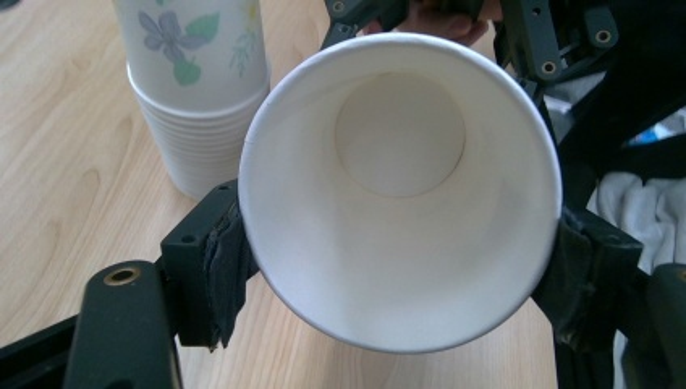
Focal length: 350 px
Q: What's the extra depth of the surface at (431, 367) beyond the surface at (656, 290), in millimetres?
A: 163
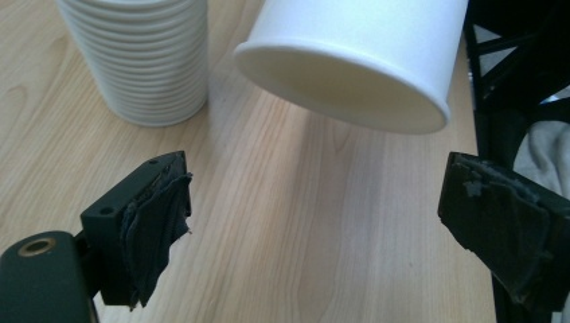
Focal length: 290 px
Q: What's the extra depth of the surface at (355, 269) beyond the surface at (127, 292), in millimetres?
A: 119
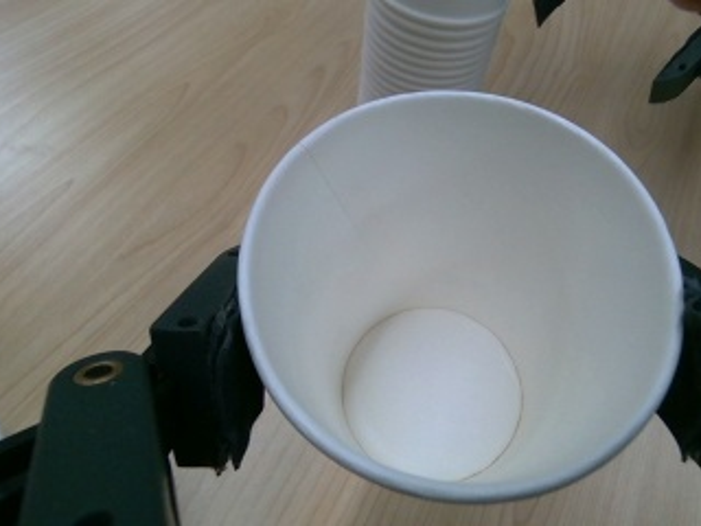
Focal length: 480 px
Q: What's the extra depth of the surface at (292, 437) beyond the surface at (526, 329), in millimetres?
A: 91
